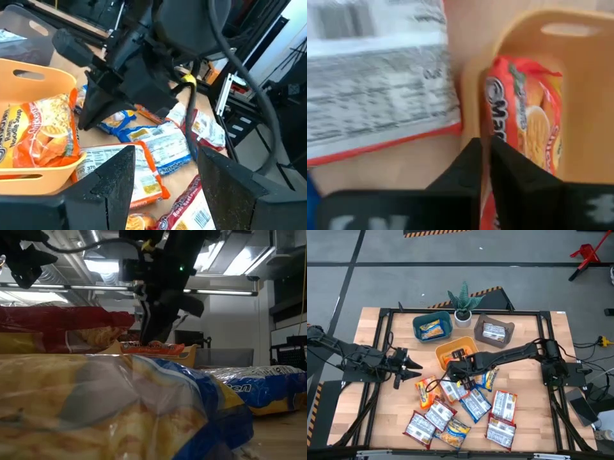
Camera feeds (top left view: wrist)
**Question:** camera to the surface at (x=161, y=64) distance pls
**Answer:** 256 mm

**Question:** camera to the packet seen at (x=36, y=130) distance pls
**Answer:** 270 mm

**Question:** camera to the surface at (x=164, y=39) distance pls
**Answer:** 190 mm

